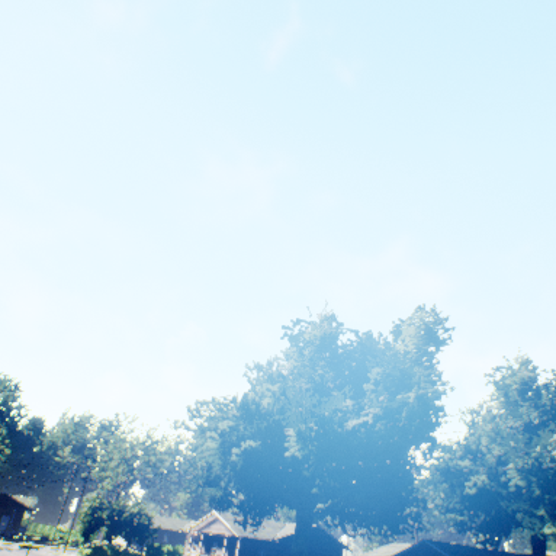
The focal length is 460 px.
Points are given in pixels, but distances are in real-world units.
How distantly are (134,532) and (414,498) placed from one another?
45.4 metres

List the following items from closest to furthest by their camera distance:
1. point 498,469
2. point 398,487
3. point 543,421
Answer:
point 398,487
point 498,469
point 543,421

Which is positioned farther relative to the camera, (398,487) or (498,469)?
(498,469)

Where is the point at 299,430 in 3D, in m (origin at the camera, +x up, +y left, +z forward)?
(-10.23, -1.52, 29.02)

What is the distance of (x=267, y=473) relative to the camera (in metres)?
32.8

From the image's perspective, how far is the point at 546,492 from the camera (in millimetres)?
39848

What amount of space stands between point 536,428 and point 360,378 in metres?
27.0

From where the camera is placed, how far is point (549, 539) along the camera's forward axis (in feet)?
219

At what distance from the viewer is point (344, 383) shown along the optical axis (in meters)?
37.5

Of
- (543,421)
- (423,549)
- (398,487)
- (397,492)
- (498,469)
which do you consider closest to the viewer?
(397,492)

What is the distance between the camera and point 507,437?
39.7 meters

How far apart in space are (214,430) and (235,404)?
256cm

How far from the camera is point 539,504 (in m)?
43.3

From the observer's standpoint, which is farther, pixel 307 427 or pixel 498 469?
pixel 498 469

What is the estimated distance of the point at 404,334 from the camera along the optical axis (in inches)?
1317

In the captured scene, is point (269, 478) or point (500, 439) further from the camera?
point (500, 439)

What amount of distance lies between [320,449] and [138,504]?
4329cm

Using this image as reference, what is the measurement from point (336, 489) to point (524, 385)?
27693 mm

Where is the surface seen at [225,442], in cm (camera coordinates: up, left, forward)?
(-1258, 375, 3354)

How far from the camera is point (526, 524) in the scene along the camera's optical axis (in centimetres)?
3984

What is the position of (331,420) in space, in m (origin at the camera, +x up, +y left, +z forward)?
(-9.69, -3.65, 29.35)

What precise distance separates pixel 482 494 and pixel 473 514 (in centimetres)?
533

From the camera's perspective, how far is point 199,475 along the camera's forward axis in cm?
4300
